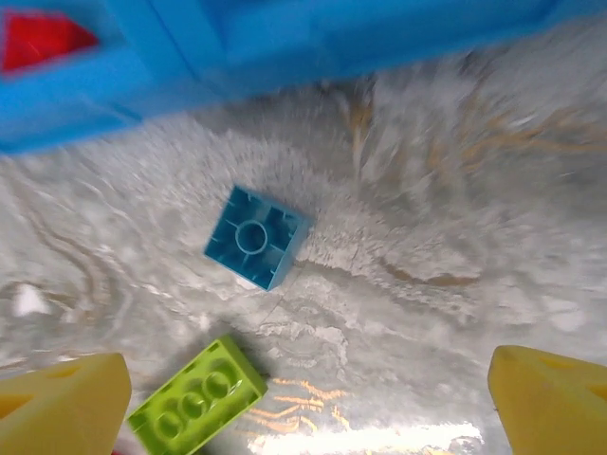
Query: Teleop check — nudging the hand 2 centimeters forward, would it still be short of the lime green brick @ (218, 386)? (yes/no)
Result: Yes
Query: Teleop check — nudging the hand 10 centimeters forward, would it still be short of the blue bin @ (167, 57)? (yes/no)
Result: No
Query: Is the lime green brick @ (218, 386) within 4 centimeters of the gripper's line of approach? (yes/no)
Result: No
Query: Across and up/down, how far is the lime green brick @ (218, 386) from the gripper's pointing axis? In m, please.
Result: You'd move 0.039 meters to the left and 0.062 meters down.
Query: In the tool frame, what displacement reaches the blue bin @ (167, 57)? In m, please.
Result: The fingertips will meet the blue bin @ (167, 57) after a gripper-frame move of 0.043 meters to the left, 0.071 meters up and 0.055 meters forward.
